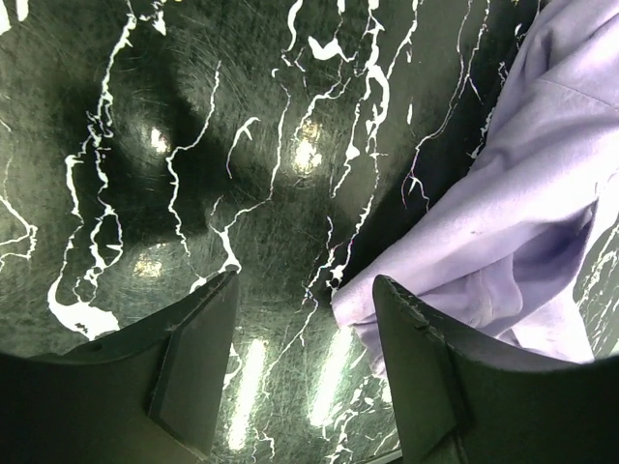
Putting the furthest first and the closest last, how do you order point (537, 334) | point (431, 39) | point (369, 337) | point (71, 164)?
1. point (537, 334)
2. point (369, 337)
3. point (431, 39)
4. point (71, 164)

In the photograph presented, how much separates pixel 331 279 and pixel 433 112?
0.358ft

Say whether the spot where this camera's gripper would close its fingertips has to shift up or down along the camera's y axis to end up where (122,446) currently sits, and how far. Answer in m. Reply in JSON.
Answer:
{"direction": "down", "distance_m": 0.018}

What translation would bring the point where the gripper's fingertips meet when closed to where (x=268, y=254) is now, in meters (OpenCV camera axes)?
(-0.019, -0.010, 0.040)

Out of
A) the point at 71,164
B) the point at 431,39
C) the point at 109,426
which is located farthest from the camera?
the point at 431,39

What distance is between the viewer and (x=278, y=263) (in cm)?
19.4

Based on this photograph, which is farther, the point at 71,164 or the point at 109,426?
the point at 71,164

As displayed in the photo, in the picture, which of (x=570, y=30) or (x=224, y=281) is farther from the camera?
(x=570, y=30)

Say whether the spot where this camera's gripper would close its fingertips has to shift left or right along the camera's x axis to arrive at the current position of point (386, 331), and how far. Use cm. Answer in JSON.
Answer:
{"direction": "right", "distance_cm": 2.8}

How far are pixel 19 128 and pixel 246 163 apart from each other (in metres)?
0.079

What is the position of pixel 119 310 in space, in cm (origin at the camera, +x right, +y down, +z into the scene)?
(-8.2, 3.2, 16.1)

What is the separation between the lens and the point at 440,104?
0.676ft

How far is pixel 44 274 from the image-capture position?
140 mm

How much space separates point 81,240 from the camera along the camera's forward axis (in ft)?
0.465

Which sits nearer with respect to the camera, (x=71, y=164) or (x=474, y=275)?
(x=71, y=164)

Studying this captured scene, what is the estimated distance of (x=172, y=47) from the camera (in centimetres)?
13.1

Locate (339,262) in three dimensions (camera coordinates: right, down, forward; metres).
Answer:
(0.017, 0.015, 0.217)

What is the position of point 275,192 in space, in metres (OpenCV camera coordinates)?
(-0.017, -0.020, 0.176)

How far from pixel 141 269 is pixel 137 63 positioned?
0.080m

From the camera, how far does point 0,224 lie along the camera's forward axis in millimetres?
127

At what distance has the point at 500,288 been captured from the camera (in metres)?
0.236

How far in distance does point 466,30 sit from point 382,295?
0.491 feet

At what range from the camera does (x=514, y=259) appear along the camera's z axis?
0.249 meters

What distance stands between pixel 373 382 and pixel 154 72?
255mm

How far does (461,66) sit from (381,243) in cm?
10.7

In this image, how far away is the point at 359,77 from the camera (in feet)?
0.569

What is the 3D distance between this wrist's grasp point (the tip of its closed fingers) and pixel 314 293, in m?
0.069
